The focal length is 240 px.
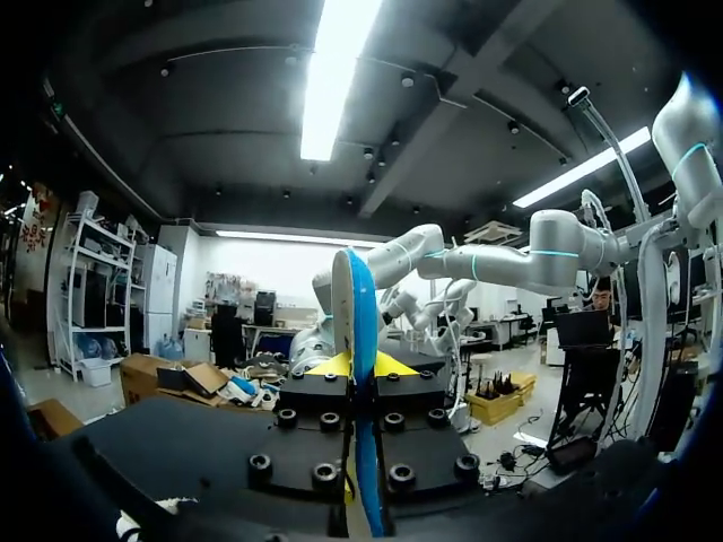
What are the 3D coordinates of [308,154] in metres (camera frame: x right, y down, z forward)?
(-0.509, -1.030, 2.014)

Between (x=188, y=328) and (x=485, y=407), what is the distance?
13.633 ft

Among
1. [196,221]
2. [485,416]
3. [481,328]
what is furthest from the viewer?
[481,328]

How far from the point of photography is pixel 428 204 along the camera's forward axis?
189.17 inches

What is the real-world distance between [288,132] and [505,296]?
6.204 metres

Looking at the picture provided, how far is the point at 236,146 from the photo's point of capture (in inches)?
111.92

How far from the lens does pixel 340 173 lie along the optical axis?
3.729m

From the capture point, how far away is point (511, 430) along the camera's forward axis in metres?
1.316

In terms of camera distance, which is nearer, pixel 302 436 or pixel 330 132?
pixel 302 436

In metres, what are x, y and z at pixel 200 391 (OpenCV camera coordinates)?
(-0.879, 0.682, 0.928)

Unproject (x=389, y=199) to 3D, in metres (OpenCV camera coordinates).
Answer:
(0.508, -1.316, 4.653)

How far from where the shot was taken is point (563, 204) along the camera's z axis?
11.374ft

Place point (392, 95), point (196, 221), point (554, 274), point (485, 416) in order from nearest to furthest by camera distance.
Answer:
1. point (554, 274)
2. point (485, 416)
3. point (392, 95)
4. point (196, 221)

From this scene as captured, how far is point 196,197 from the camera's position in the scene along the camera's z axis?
394.9 centimetres

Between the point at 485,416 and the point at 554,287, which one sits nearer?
the point at 554,287

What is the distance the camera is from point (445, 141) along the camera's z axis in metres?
2.911

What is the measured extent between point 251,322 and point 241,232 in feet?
5.956

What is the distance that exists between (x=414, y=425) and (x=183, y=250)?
15.960 ft

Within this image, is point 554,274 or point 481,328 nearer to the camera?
point 554,274

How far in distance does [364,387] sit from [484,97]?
309.9 cm

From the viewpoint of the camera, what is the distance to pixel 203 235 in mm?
4330

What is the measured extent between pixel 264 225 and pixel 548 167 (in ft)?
17.368

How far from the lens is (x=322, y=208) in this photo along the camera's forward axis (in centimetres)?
460.5
